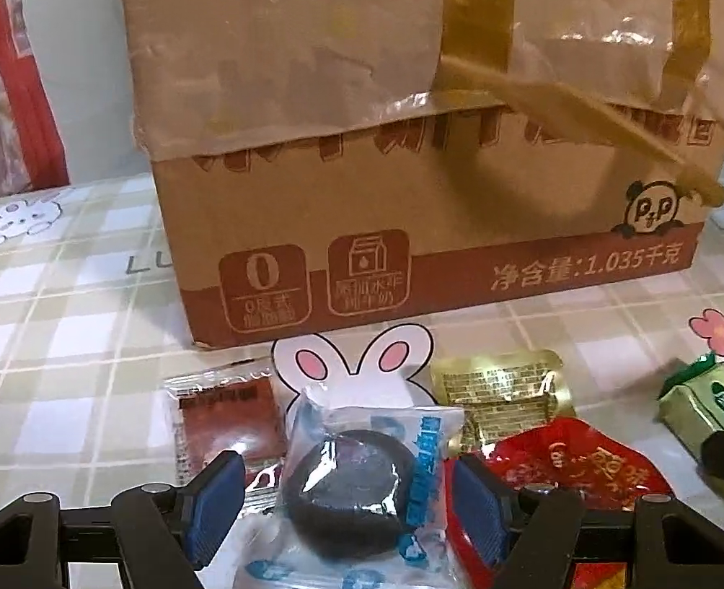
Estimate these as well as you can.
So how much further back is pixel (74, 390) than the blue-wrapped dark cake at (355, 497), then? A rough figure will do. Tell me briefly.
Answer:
Roughly 64 mm.
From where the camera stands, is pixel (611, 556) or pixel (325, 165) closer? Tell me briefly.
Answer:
Pixel (611, 556), by the look of it.
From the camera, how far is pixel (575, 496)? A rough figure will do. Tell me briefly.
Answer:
About 95 mm.
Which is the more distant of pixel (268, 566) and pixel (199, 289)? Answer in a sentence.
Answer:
Pixel (199, 289), it's more distant.
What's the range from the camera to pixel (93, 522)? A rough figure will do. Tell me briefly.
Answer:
83 mm from the camera.
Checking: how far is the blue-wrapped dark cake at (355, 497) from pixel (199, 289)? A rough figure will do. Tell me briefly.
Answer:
Close to 109 mm.
